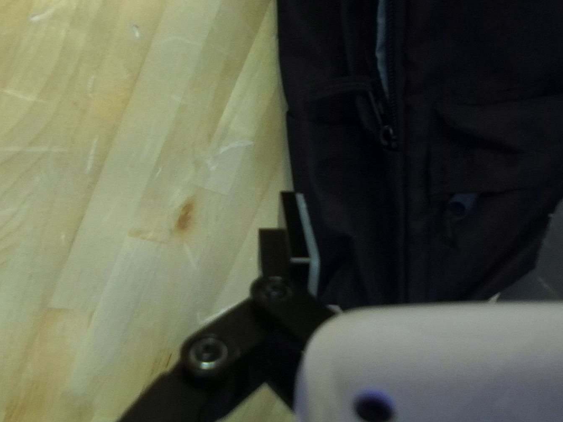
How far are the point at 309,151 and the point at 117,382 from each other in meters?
0.204

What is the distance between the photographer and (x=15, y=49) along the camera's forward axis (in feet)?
0.642

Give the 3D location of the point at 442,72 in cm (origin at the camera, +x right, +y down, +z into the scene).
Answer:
(8.2, -7.1, 23.2)

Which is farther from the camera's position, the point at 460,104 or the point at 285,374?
the point at 460,104

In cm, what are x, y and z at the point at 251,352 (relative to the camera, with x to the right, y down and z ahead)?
(-0.7, 3.4, 10.6)

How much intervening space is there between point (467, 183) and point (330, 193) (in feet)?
0.254

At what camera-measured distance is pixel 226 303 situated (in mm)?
328

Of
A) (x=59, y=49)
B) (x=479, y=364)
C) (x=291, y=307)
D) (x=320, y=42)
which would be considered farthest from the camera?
(x=320, y=42)

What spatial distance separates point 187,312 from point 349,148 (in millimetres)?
159

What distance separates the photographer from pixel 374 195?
281mm

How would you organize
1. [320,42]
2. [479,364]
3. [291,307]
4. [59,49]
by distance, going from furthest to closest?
[320,42], [59,49], [291,307], [479,364]

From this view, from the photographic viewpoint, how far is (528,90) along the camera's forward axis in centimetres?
24.1

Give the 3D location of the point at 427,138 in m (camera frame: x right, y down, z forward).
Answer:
(0.078, -0.039, 0.244)

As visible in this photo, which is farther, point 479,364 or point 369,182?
point 369,182

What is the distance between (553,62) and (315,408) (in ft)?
0.788

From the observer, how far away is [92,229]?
248mm

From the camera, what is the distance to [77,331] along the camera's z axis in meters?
0.266

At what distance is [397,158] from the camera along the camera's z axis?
25.2 cm

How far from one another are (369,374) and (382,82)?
0.659 ft

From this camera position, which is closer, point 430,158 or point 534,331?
point 534,331

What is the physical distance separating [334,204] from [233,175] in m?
0.068

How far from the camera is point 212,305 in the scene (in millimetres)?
321

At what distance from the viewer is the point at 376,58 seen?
0.806 feet
